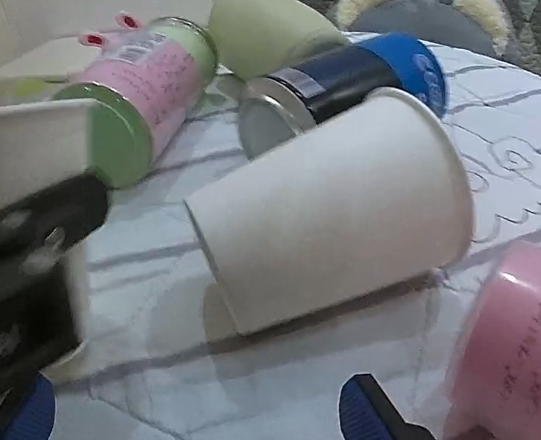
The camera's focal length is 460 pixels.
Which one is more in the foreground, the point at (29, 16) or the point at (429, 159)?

point at (429, 159)

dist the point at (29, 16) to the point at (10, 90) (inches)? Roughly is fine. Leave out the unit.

19

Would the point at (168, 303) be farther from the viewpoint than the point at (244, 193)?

yes

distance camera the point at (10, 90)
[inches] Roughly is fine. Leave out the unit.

51

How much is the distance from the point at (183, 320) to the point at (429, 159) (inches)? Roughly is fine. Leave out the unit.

4

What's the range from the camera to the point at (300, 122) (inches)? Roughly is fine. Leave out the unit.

7

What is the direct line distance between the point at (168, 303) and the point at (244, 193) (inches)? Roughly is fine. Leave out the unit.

2

